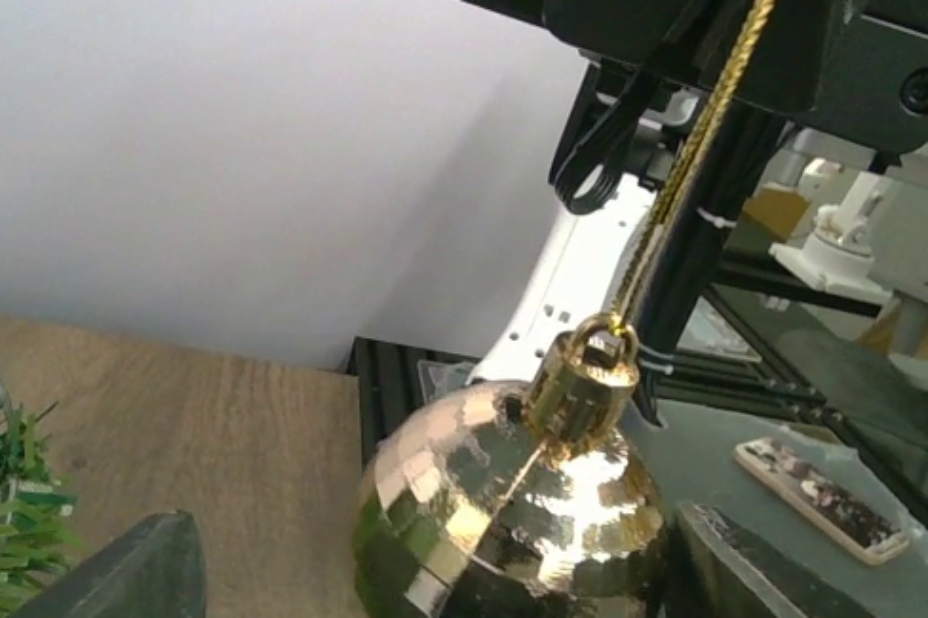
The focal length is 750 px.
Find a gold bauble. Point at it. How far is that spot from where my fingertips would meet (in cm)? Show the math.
Where the fingertips would meet: at (434, 555), depth ≈ 9.5 cm
Gold bauble: at (512, 533), depth ≈ 8.9 cm
Ahead = object depth - fingertip depth = 8.9 - 9.5 = -0.6 cm
Right of the fingertips ≈ 0.9 cm
Down from the fingertips ≈ -0.5 cm
Distance = √(ahead² + right² + down²) = √((-0.6)² + 0.9² + (-0.5)²) = 1.2 cm
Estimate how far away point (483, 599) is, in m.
0.088
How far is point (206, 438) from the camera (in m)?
0.547
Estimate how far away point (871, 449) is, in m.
0.818
